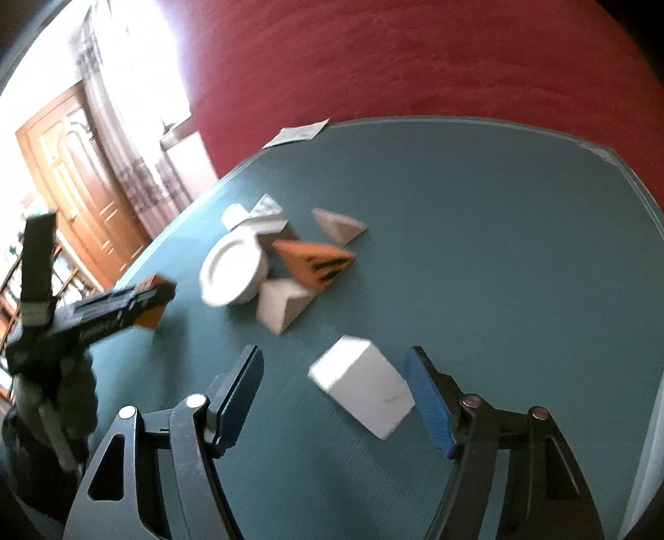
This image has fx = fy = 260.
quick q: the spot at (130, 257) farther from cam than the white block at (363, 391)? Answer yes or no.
yes
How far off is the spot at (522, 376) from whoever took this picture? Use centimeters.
10 cm
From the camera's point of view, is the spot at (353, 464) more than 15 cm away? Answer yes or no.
no
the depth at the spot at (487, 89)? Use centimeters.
31 cm
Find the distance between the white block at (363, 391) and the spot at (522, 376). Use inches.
3 in
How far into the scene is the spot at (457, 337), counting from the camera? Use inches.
5 in
